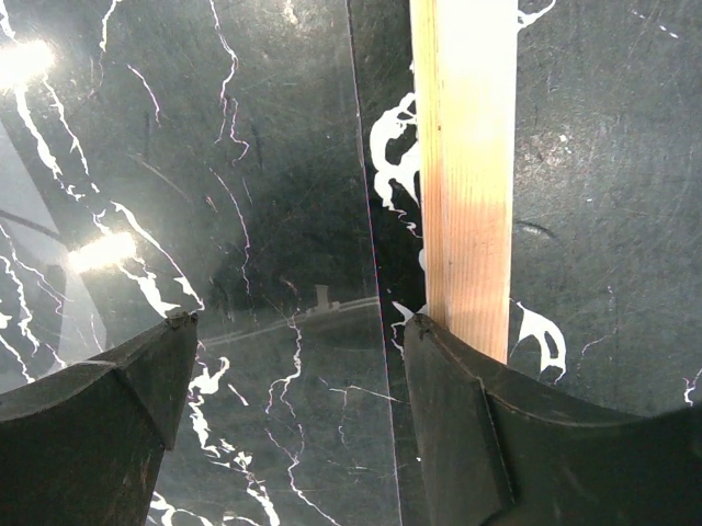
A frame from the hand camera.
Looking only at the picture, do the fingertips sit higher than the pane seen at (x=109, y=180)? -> no
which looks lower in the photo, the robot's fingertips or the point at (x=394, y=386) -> the point at (x=394, y=386)
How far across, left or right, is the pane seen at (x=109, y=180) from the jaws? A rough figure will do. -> left by 6 centimetres
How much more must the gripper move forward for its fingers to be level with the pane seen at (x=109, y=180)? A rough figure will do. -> about 3 centimetres
